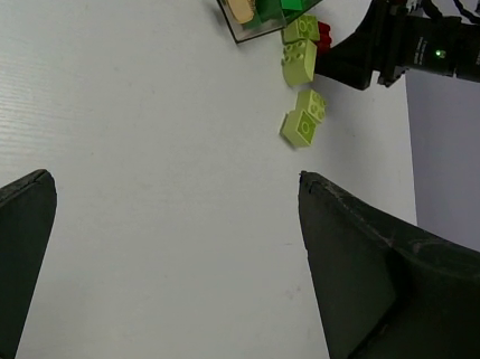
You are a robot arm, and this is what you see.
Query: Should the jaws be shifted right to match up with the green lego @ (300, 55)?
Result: Yes.
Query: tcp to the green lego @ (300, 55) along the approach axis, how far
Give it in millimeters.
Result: About 309 mm.
